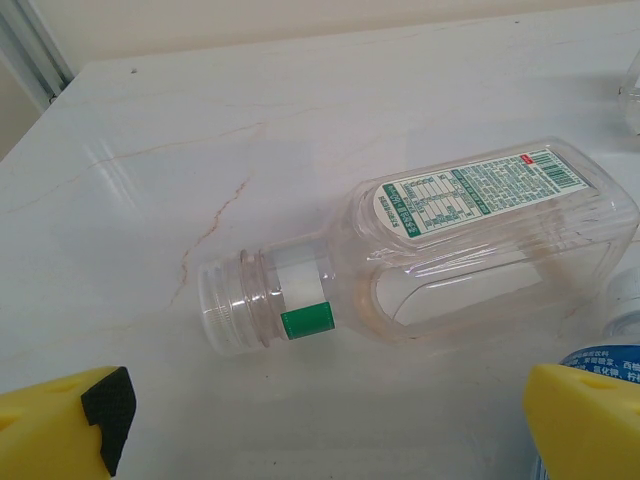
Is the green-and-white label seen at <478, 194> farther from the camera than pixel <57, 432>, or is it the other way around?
green-and-white label seen at <478, 194>
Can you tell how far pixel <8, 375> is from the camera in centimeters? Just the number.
18.2
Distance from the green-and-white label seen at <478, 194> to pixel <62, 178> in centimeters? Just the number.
28.4
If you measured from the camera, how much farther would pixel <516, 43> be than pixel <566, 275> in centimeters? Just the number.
15.4
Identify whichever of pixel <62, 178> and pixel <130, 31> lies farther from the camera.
pixel <130, 31>
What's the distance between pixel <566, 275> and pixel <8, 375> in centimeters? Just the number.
26.5
